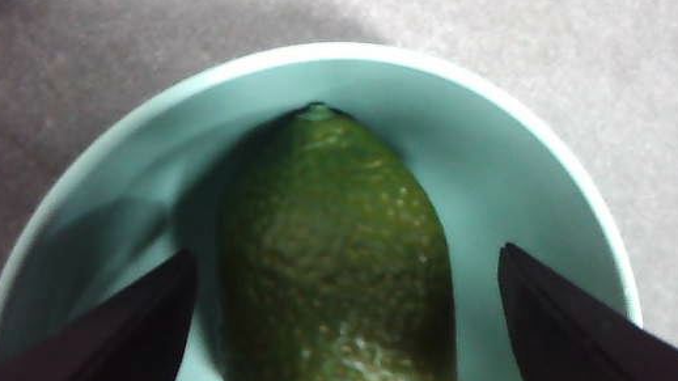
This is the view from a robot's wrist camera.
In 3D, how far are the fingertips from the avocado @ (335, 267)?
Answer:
17 mm.
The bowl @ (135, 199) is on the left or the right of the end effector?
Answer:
Left.
